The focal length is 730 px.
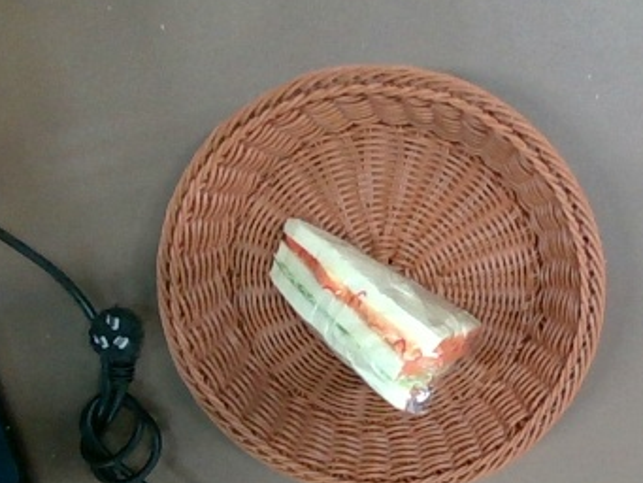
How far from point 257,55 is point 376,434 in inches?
10.98

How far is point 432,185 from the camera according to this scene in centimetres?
50.0

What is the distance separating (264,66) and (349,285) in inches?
6.61

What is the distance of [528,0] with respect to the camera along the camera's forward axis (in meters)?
0.477

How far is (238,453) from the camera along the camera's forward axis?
580 millimetres

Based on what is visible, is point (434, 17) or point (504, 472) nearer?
point (434, 17)

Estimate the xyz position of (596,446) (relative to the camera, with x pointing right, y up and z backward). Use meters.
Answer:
(0.214, -0.159, -0.534)

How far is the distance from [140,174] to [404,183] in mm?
185

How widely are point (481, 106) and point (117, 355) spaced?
0.310 meters

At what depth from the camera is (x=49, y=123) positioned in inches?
21.36

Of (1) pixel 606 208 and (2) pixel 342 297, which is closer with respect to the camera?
(2) pixel 342 297

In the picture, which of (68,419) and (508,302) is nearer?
(508,302)

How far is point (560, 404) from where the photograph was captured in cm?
47.4

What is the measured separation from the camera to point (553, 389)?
0.475 m

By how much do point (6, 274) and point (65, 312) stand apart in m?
0.048

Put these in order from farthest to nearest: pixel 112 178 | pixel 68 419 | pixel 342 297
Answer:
pixel 68 419, pixel 112 178, pixel 342 297

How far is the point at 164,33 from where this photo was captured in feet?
1.700

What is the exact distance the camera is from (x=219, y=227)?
0.512m

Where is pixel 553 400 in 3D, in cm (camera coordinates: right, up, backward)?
(15.7, -10.8, -47.4)

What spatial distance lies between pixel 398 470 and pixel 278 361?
0.393 feet

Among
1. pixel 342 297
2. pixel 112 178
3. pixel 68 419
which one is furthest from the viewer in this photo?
pixel 68 419

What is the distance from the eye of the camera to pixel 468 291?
1.675ft

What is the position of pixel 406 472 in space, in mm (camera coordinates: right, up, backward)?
(61, -168, -516)
